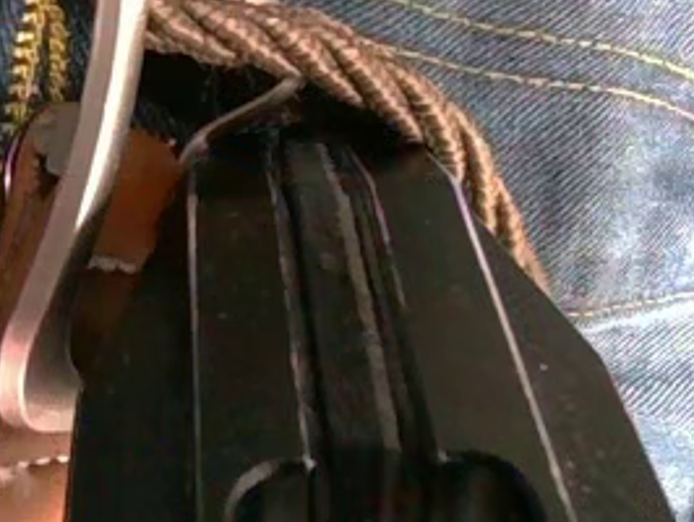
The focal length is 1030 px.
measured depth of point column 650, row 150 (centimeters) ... 18
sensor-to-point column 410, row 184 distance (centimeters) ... 8
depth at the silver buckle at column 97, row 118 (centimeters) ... 8
